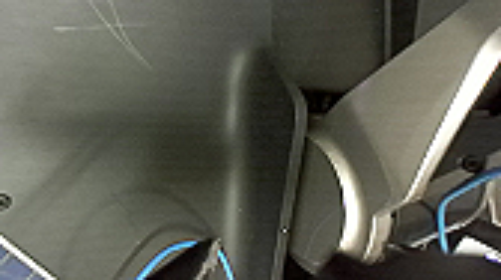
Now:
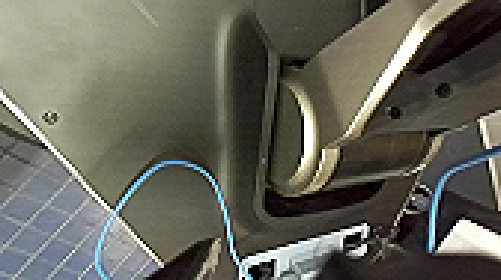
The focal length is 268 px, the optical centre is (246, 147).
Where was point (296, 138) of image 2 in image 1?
[331, 213]
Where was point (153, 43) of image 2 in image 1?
[145, 91]
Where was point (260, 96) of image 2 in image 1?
[283, 156]
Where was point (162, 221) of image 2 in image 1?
out of view
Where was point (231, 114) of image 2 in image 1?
[243, 173]
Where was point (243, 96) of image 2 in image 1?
[259, 153]
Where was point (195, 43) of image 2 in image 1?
[199, 87]
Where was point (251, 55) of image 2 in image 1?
[271, 103]
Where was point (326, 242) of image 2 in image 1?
out of view
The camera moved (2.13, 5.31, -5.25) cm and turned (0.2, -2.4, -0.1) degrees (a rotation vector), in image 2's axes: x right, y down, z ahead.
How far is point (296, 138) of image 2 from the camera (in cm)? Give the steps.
Match in image 1: (331, 213)
Lens distortion: small
Corrected for the turn = (331, 213) rotated by (-0.2, 2.4, 0.1) degrees = (343, 215)
Shift in y = 215 − 138 = 77 px
Pixels from centre = 215 − 147 = 68 px
Depth = (focal length × move down − pixels from centre × move ahead) ÷ shift = (268 × 5.31 − 68 × (-5.25)) ÷ 77 = (1423.08 − (-357)) ÷ 77 = 1780.08 ÷ 77 = 23.1 cm
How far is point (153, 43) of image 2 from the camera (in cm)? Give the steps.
Match in image 1: (145, 91)
Lens distortion: small
Corrected for the turn = (145, 91) rotated by (-0.2, 2.4, 0.1) degrees = (158, 93)
Shift in y = 93 − 43 = 50 px
Pixels from centre = 93 − 147 = -54 px
Depth = (focal length × move down − pixels from centre × move ahead) ÷ shift = (268 × 5.31 − (-54) × (-5.25)) ÷ 50 = (1423.08 − 283.5) ÷ 50 = 1139.58 ÷ 50 = 22.8 cm
